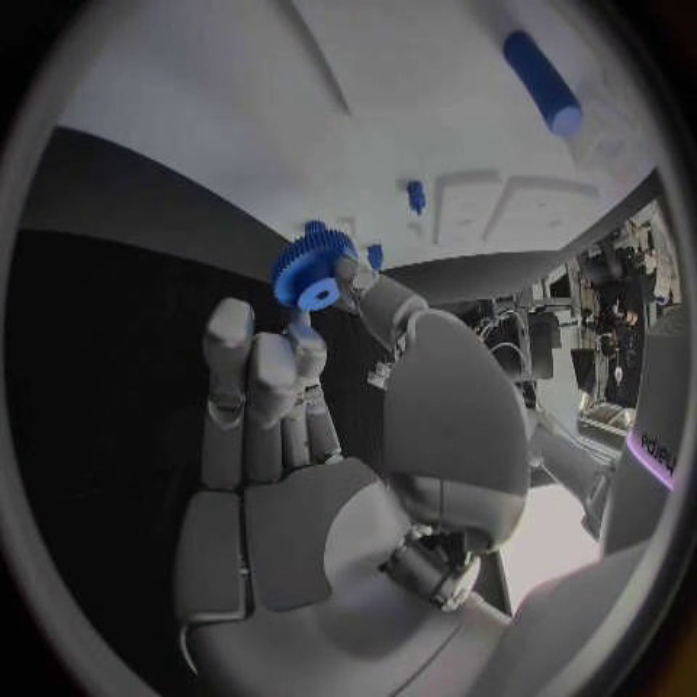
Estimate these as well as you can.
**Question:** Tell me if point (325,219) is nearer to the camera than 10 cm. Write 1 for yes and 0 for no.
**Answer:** 0

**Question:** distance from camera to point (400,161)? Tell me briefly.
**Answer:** Maybe 11.2 cm.

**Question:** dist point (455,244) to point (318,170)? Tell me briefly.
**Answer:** I'd say 19.5 cm.

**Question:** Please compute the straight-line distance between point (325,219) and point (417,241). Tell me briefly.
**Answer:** Around 12.1 cm.

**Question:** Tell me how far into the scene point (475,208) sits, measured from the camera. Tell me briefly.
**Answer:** 14.1 cm.

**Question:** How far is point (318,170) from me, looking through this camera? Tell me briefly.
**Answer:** Its depth is about 11.9 cm.

